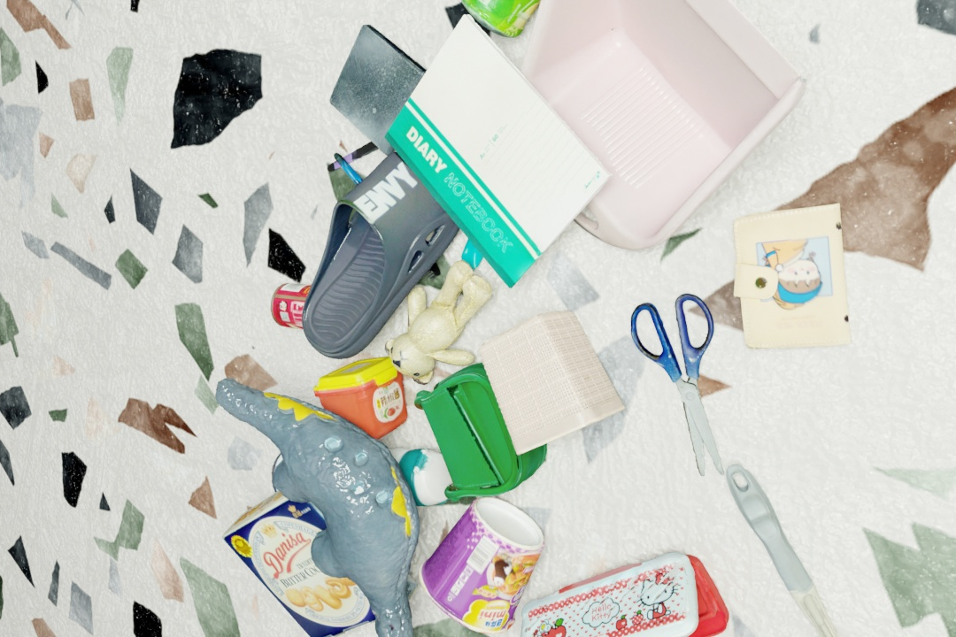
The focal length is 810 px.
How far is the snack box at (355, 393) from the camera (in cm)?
90.1
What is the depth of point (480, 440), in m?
0.802
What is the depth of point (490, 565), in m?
0.782
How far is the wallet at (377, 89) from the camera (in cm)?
87.2
